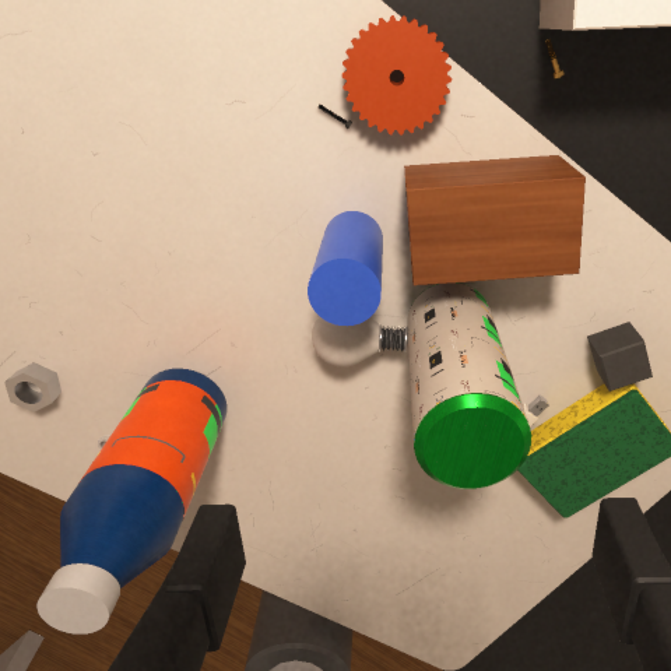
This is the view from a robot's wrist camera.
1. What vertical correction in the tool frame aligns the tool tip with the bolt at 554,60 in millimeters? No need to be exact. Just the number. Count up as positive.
+66
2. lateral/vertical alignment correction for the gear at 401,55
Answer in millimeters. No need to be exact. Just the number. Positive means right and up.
[-5, +70]
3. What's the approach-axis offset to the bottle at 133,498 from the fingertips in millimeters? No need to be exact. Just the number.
149
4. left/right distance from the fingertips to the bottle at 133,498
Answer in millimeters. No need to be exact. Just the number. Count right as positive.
-138
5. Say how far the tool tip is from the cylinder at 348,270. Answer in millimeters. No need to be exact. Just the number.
191
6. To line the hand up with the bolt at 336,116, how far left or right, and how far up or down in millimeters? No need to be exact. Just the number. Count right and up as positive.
[-41, +39]
